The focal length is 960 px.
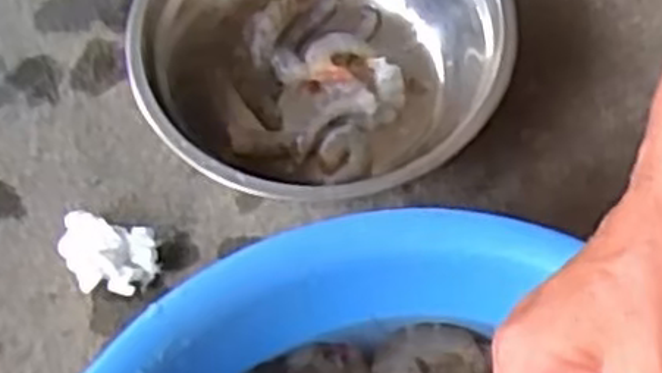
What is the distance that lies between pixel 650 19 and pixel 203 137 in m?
0.295

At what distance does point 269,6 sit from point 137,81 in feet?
0.384

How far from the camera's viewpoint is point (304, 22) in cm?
61.4

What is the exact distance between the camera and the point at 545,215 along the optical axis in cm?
55.4

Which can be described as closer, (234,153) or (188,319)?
(188,319)

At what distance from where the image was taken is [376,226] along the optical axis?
43.5 cm

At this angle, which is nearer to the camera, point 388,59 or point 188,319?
point 188,319

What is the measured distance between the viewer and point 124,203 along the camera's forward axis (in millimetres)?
582

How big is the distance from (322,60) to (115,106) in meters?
0.133

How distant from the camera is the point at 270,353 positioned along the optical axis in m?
0.458

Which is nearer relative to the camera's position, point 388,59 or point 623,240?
point 623,240

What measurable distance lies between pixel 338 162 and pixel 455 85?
3.56 inches

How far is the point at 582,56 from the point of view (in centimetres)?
60.1

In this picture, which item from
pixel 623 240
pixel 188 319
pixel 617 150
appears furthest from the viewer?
pixel 617 150

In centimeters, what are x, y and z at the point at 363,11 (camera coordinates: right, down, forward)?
(2.2, -11.4, 62.5)

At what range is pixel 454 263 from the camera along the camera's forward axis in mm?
431

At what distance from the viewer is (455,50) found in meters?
0.586

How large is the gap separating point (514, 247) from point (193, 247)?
21.2cm

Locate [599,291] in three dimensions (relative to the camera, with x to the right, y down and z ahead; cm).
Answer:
(8.3, 3.2, 28.9)

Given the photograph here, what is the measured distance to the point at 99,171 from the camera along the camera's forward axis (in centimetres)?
58.9

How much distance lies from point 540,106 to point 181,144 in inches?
8.70

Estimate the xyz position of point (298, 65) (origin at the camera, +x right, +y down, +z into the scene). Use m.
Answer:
(-0.019, -0.074, 0.597)

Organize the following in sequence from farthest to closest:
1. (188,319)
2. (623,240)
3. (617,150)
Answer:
(617,150), (188,319), (623,240)
